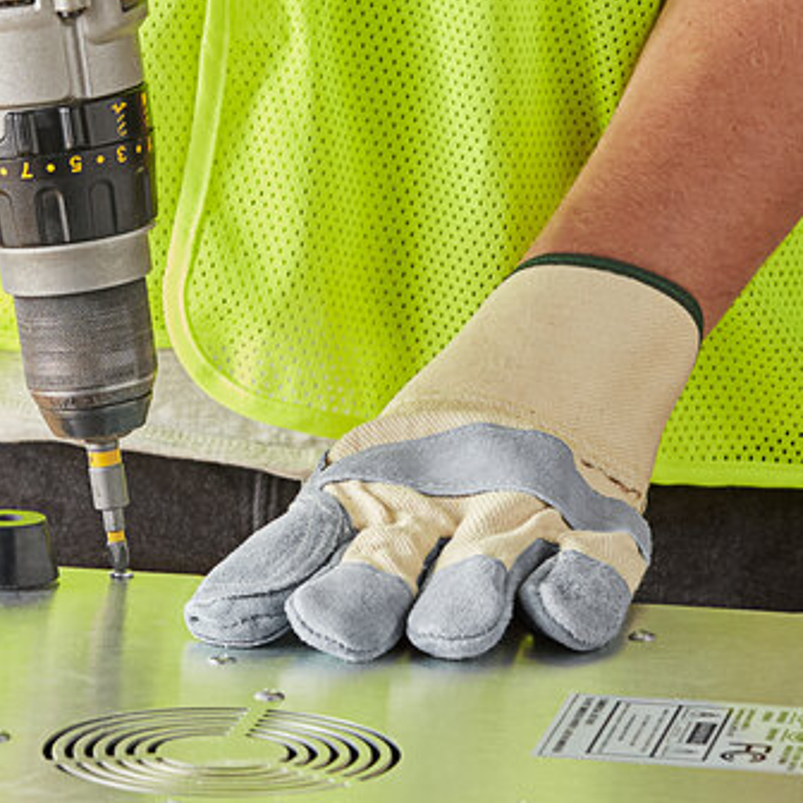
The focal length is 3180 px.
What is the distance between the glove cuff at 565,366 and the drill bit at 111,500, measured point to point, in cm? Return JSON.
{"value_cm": 15.0}
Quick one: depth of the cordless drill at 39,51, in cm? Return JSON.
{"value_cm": 95.4}
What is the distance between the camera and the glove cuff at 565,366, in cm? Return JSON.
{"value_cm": 98.3}
